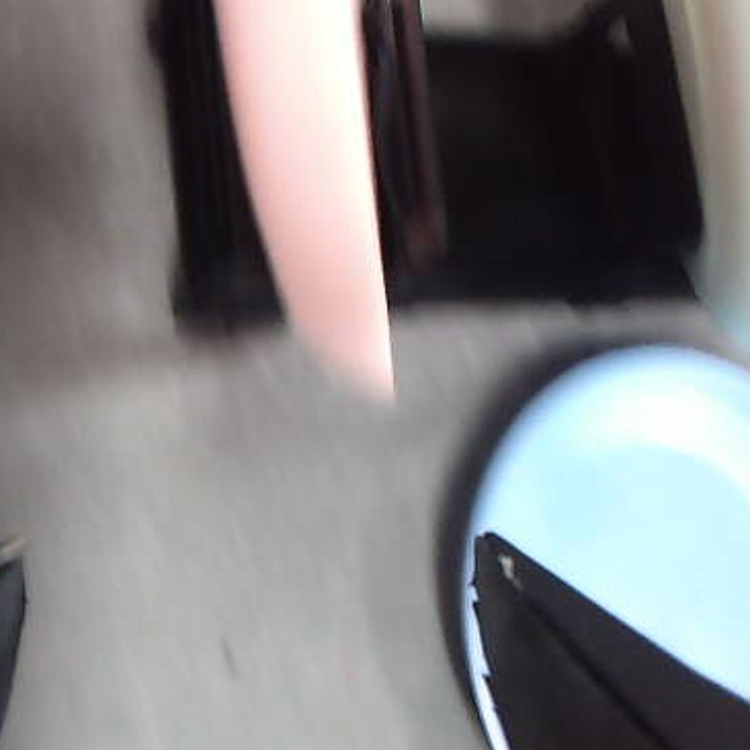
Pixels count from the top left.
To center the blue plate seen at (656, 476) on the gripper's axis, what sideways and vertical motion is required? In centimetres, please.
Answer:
The gripper should go 16.7cm right and 11.6cm down.
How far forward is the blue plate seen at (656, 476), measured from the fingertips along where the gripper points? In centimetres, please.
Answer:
23.8cm in the pointing direction.
